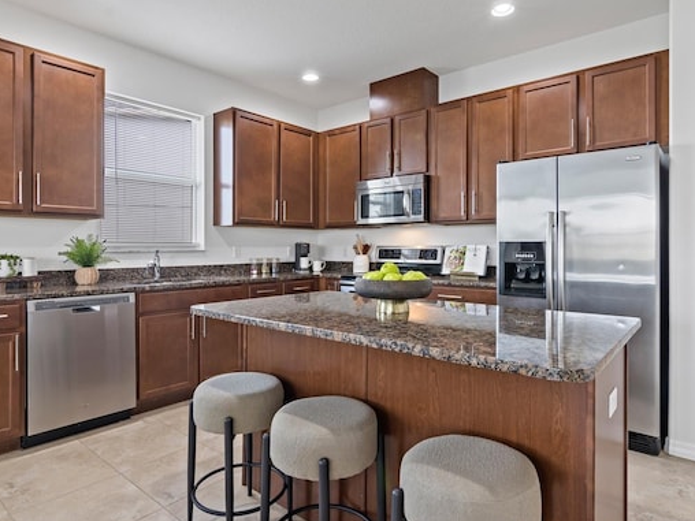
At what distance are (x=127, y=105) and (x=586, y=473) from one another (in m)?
3.97

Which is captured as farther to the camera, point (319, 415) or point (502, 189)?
point (502, 189)

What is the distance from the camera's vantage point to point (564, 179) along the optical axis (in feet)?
9.83

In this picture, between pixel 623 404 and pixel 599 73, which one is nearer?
pixel 623 404

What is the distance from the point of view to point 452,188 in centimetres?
400

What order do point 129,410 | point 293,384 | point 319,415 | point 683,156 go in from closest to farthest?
1. point 319,415
2. point 293,384
3. point 683,156
4. point 129,410

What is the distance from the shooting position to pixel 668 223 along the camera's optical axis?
2.78 m

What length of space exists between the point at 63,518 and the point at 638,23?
4642 mm

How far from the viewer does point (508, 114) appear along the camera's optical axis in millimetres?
3670

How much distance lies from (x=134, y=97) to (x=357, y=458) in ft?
11.5

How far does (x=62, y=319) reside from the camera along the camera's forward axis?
2765mm

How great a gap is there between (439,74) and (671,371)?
10.1 feet

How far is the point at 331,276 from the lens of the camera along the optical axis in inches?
177

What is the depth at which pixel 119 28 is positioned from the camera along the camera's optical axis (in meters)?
3.35

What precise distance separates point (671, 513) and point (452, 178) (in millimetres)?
2730

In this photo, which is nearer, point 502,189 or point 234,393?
point 234,393

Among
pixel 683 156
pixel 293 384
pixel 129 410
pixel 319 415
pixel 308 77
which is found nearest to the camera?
pixel 319 415

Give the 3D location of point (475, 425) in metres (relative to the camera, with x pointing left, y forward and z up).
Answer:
(-0.40, 1.43, -0.52)

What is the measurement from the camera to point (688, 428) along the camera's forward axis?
2.64m

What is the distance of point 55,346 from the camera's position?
274cm

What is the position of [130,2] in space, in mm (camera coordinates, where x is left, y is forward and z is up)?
(1443, 2978, 1721)

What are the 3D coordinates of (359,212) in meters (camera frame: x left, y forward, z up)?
(-0.12, 4.59, 0.49)

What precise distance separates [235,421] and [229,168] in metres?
2.92
